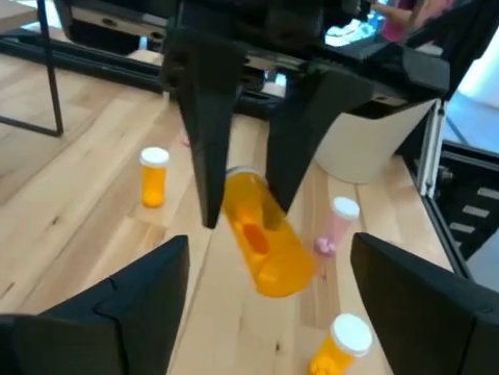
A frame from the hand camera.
Q1. What forward advance puts the fingertips level with the white cap @ (350, 329), in meters? Reply in plain English.
A1. The remaining forward travel before the fingers are even with the white cap @ (350, 329) is 0.082 m.

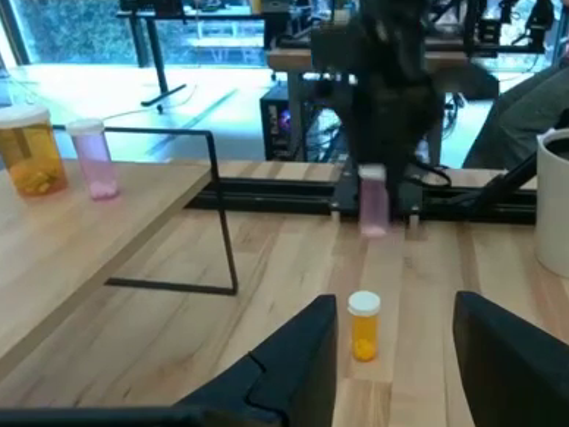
Q2. What forward advance puts the fingertips level with the pink bottle @ (87, 129), in meters? Reply in plain English.
A2. The remaining forward travel before the fingers are even with the pink bottle @ (87, 129) is 0.264 m.

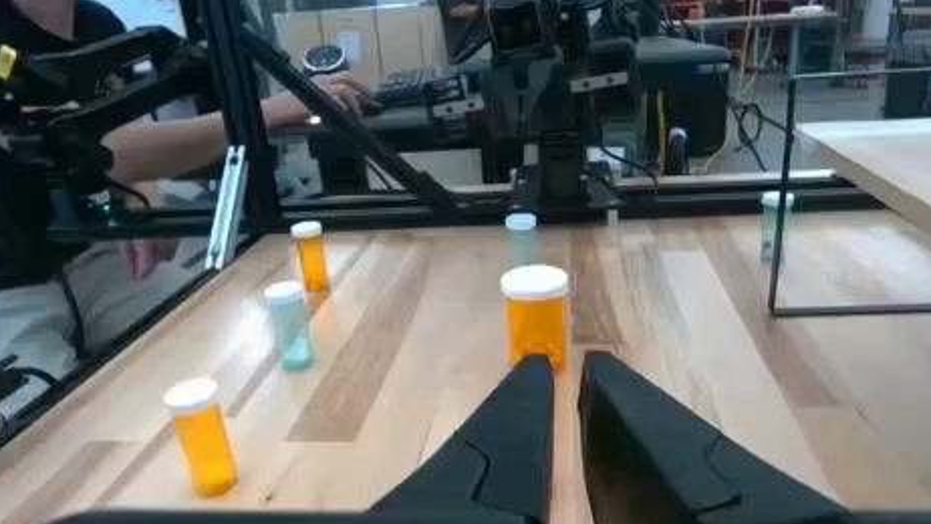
Q3. What forward advance puts the fingertips level with the white cap @ (535, 283), in meters? Reply in plain English.
A3. The remaining forward travel before the fingers are even with the white cap @ (535, 283) is 0.306 m.

